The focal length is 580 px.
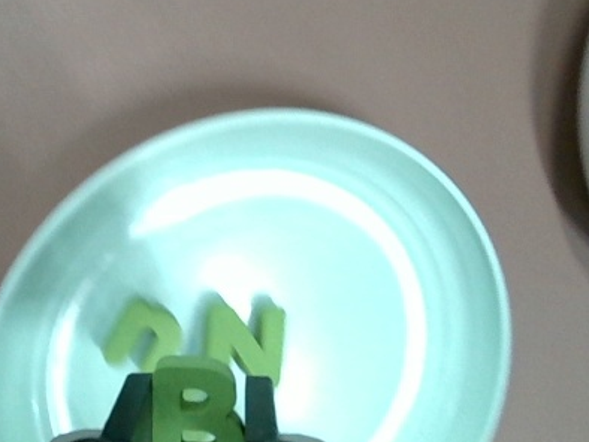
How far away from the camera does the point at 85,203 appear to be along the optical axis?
0.168 m

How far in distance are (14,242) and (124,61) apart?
0.071 m

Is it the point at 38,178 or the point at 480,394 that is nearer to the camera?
the point at 38,178

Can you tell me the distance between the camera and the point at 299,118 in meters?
0.189

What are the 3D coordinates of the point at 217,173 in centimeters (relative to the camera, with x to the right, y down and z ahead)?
(-2.7, -1.6, 19.9)

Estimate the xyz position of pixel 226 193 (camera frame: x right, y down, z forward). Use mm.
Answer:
(-25, -10, 205)

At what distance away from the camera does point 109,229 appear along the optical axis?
18.7cm

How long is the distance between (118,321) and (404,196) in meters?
0.114

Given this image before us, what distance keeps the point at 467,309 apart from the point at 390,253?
4.1cm

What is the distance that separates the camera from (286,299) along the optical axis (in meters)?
0.225

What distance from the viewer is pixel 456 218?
22.6cm

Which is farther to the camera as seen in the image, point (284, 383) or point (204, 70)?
point (284, 383)

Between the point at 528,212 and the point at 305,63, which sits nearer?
the point at 305,63

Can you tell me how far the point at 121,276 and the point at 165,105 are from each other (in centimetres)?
6.1

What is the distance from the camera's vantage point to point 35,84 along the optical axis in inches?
6.97

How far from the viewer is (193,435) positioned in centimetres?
14.9

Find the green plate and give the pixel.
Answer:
(455,276)

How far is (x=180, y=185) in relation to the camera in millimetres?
195
